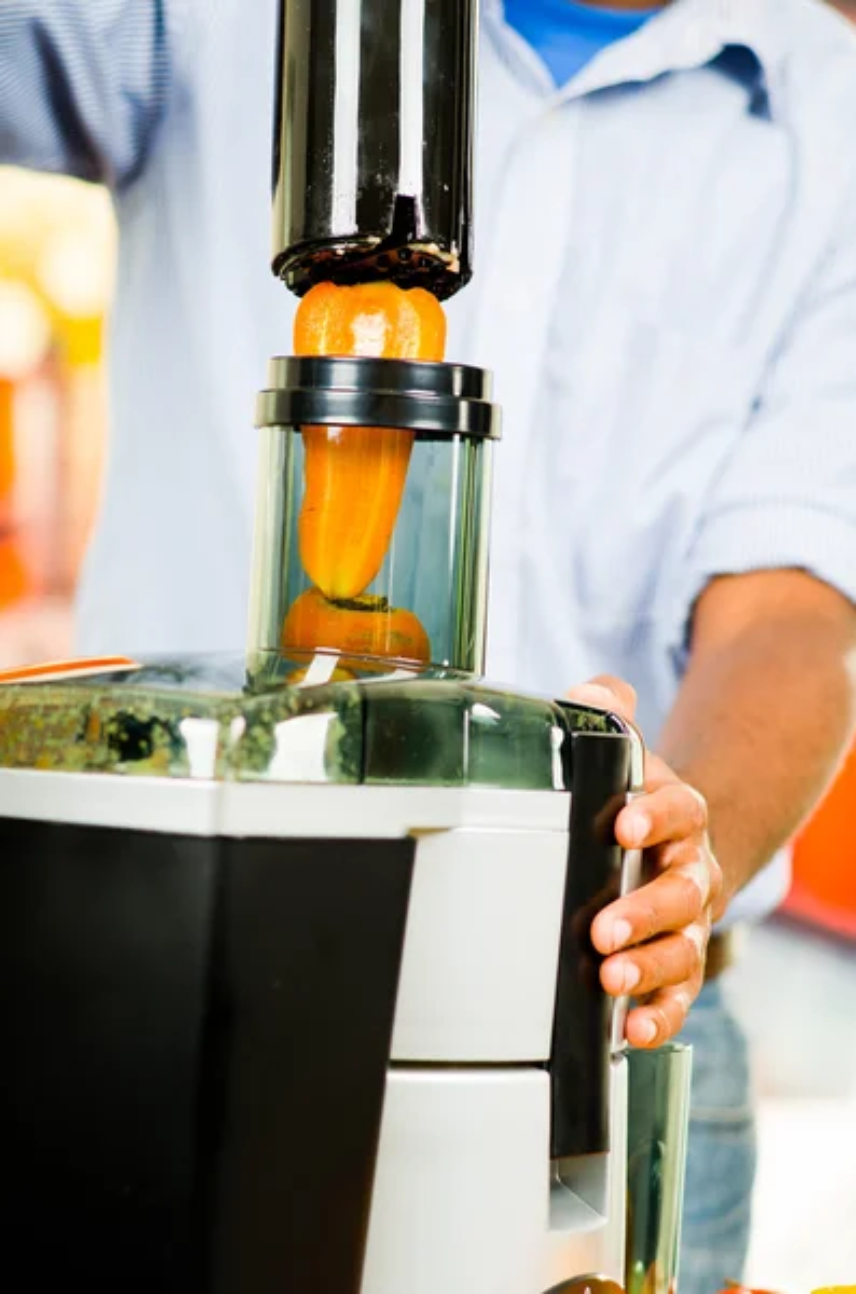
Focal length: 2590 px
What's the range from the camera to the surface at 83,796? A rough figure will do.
It's roughly 79 cm from the lens.
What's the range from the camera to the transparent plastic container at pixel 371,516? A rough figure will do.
It's roughly 88 cm from the lens.
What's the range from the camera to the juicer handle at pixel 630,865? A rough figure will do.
It's roughly 89 cm from the lens.
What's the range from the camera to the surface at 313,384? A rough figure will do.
It's roughly 87 cm from the lens.
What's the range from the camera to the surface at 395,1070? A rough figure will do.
It's roughly 82 cm from the lens.
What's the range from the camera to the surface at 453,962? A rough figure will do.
It's roughly 82 cm from the lens.
